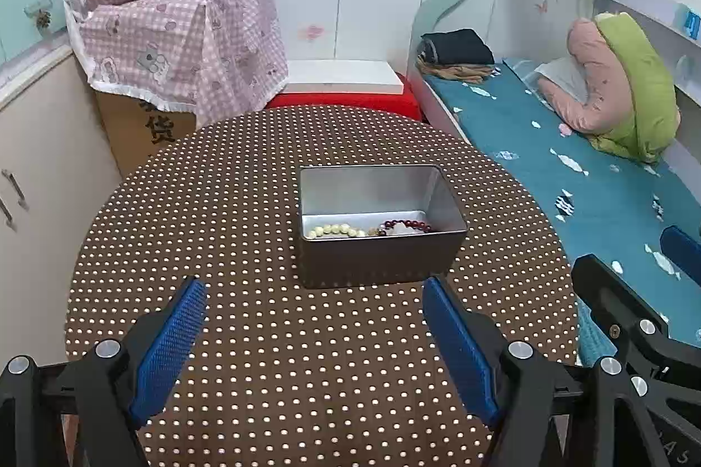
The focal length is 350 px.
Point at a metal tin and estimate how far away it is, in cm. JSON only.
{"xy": [363, 195], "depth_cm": 36.5}
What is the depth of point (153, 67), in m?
0.863
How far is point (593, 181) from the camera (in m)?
0.915
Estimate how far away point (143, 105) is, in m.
0.980
